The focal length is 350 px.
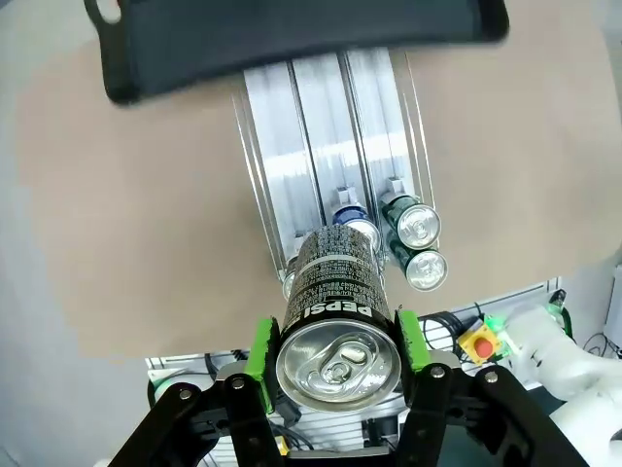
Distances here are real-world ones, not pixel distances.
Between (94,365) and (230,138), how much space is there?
182.5 centimetres

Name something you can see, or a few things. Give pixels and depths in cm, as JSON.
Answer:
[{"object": "tray", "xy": [292, 40], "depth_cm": 37.2}, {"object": "Pepsi can", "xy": [335, 282], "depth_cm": 15.9}]

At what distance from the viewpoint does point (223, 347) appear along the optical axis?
60.0 cm

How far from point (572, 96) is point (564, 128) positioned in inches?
2.65

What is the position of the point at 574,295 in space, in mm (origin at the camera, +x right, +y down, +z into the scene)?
(1448, 313, 1529)

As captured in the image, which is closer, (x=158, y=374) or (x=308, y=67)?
(x=308, y=67)

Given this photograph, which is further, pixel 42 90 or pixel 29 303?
pixel 29 303

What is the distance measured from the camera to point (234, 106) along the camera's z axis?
49.1 cm

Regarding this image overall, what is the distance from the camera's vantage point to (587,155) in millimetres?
494

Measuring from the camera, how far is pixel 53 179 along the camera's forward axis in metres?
0.53

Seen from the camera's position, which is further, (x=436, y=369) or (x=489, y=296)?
(x=489, y=296)

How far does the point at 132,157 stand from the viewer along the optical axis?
0.51m

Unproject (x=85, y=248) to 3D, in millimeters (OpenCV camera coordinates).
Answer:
(-416, 19, 559)

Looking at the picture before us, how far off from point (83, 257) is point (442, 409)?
2.172 ft

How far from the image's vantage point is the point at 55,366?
1694 mm

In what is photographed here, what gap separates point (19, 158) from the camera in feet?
1.69

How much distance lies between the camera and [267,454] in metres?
0.08

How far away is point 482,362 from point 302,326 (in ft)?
2.30
